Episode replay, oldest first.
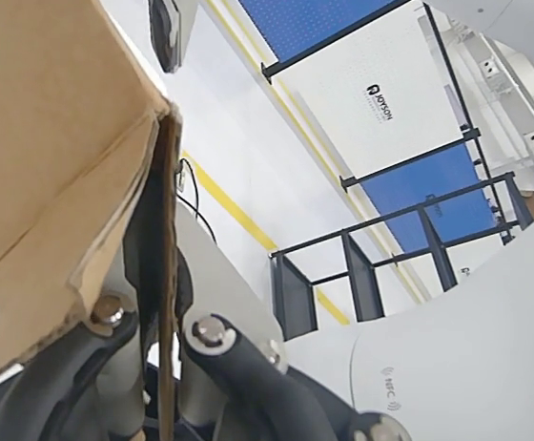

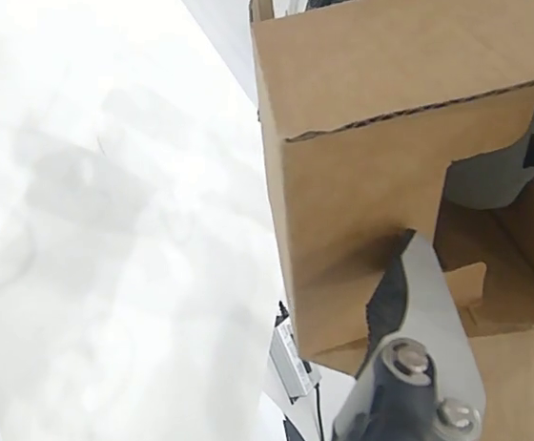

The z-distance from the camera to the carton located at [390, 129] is 10 cm.
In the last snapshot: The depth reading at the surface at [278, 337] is 155 cm.
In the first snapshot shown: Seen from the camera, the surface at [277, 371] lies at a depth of 9 cm.
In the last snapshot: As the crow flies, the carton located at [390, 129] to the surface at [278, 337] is 151 cm.
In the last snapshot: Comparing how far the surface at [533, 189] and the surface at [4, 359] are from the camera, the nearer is the surface at [533, 189].
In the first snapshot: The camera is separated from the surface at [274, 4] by 303 cm.
